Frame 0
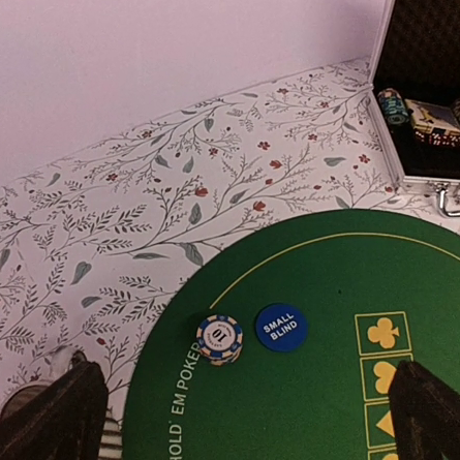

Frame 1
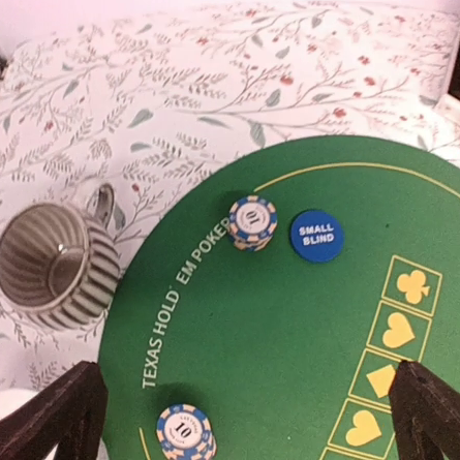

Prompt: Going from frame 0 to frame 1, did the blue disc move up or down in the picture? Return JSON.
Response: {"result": "up"}

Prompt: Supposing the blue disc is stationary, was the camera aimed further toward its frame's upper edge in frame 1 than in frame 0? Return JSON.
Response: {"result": "no"}

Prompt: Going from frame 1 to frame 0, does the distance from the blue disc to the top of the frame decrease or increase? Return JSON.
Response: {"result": "increase"}

